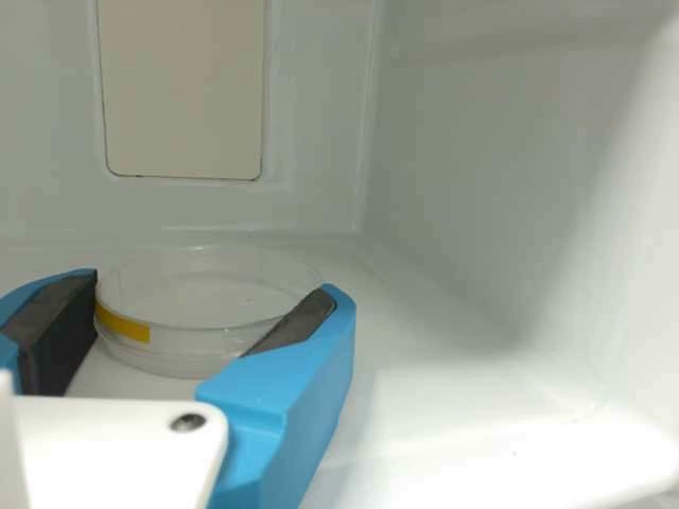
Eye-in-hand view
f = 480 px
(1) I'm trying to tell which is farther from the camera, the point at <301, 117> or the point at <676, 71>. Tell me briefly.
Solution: I think the point at <301, 117>.
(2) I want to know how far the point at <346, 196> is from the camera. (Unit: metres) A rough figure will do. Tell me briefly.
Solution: Estimated at 0.33 metres.
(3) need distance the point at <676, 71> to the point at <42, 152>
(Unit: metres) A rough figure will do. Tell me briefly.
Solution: Best guess: 0.31 metres.
